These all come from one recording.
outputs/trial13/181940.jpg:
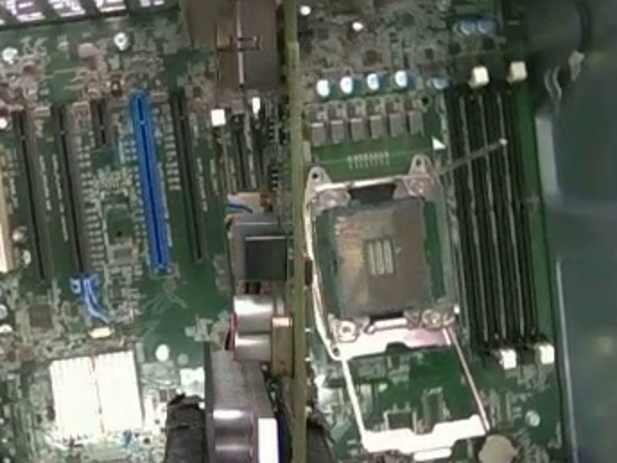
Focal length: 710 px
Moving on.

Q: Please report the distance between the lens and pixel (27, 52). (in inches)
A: 13.6
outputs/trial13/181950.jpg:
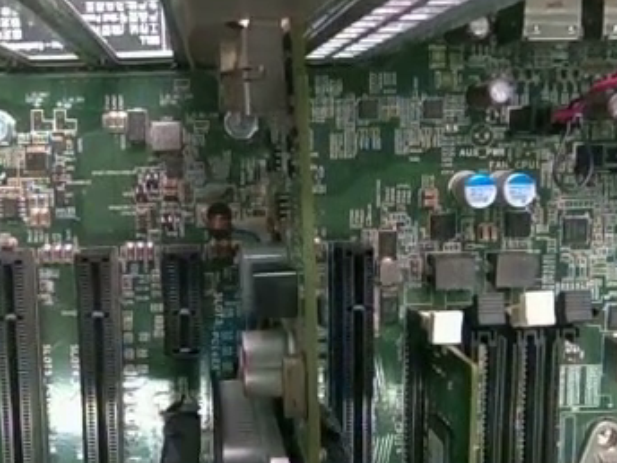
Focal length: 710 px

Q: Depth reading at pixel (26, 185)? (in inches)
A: 6.4
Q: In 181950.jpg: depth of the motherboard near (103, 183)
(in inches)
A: 6.5
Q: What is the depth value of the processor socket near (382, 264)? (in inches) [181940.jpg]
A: 15.1
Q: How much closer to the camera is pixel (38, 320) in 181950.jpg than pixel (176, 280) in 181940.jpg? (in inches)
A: 7.9
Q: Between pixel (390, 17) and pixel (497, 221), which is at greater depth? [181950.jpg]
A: pixel (497, 221)
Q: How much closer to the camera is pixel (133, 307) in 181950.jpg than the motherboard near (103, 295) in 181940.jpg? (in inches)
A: 7.5
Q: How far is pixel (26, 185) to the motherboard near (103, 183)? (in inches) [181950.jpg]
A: 0.7
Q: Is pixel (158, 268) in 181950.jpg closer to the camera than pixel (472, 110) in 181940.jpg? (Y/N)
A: Y
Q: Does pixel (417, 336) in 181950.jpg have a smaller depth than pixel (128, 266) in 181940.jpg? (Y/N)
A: Y
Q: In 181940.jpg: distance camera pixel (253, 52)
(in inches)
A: 4.7
